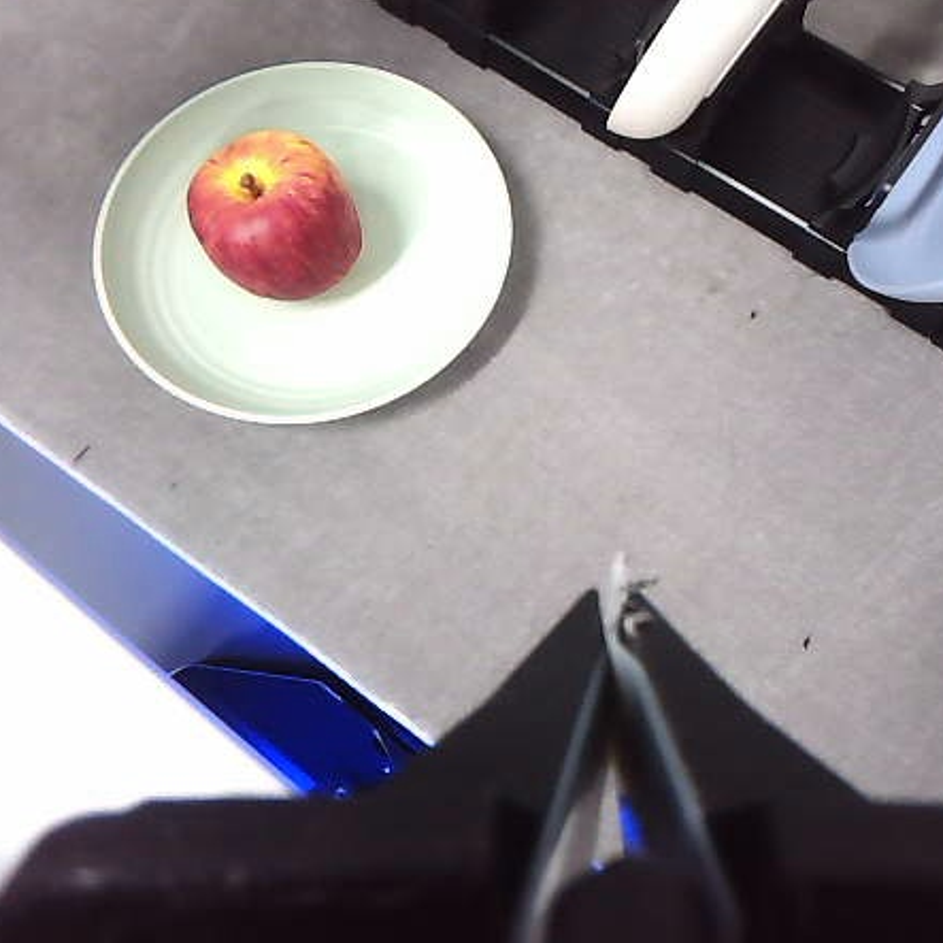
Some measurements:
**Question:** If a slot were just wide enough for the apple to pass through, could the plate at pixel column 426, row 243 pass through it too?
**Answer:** no

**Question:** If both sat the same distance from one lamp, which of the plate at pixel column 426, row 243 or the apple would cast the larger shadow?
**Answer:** the plate

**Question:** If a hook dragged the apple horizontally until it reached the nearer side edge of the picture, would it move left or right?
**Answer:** left

